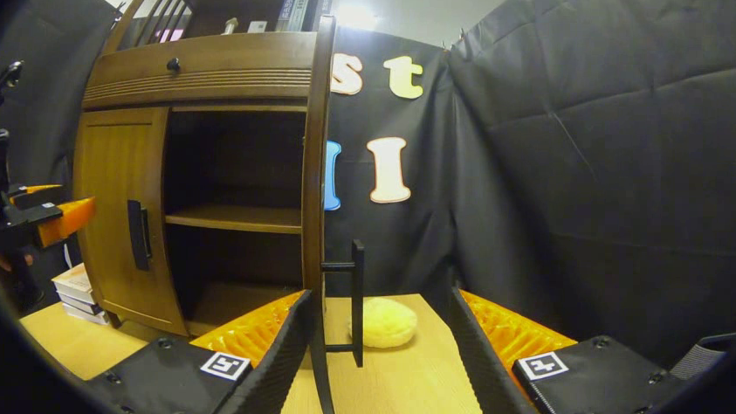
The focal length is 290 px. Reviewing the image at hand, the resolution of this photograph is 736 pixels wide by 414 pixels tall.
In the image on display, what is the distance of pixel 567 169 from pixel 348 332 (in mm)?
776

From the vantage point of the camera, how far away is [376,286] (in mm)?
1307

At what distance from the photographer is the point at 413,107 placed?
1298mm

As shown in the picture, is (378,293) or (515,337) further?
(378,293)

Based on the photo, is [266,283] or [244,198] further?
[266,283]

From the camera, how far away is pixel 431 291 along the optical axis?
127.0 cm

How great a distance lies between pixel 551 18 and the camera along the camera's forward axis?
580 millimetres

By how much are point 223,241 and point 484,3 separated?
2.051m

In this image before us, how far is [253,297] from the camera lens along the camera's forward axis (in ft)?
2.329

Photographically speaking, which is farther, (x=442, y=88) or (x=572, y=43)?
(x=442, y=88)

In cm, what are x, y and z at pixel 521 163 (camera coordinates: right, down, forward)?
(49.4, -14.7, 79.7)

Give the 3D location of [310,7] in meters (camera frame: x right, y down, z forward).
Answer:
(-0.160, -0.569, 0.535)

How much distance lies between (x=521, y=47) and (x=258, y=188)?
1.043 m

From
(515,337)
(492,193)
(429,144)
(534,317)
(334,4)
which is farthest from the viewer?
(429,144)

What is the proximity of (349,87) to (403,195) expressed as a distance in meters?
0.640

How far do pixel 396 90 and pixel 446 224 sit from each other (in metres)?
0.780

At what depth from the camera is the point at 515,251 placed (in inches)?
33.37

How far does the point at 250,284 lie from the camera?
0.810 meters

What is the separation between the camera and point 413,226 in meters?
1.311

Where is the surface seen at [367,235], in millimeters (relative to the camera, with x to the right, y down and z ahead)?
(-5, 147, 1268)

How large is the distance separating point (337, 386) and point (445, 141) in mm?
1208

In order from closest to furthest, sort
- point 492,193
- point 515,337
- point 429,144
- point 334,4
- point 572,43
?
1. point 515,337
2. point 334,4
3. point 572,43
4. point 492,193
5. point 429,144

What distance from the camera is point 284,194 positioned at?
29.91 inches
